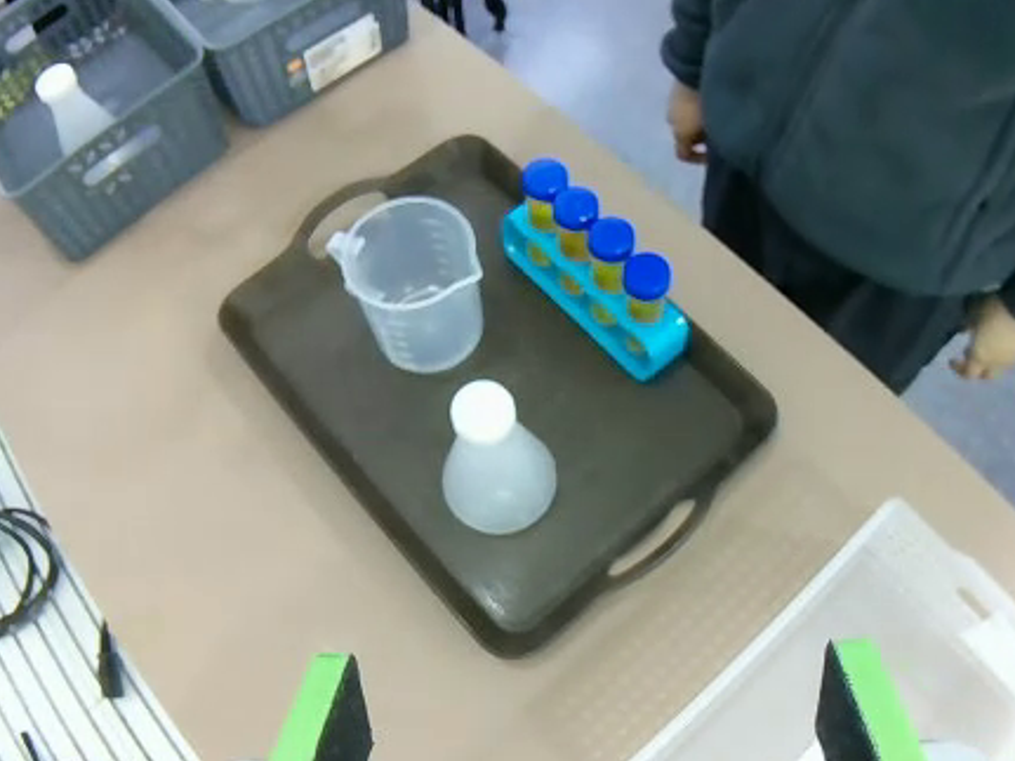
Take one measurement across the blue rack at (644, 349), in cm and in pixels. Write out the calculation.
Physical size ≈ 17.4 cm
Edges: (515, 210), (673, 358)
Apparent size = √((673 - 515)² + (358 - 210)²) = 216 px
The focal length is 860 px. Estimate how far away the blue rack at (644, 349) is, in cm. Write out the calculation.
Distance = focal length · physical size / apparent size = 860 · 17.4 / 216 = 69.3 cm
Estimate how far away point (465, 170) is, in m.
0.754
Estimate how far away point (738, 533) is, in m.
0.629
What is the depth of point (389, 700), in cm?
57.8
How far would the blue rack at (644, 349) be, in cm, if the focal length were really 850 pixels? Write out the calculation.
Distance = focal length · physical size / apparent size = 850 · 17.4 / 216 = 68.5 cm
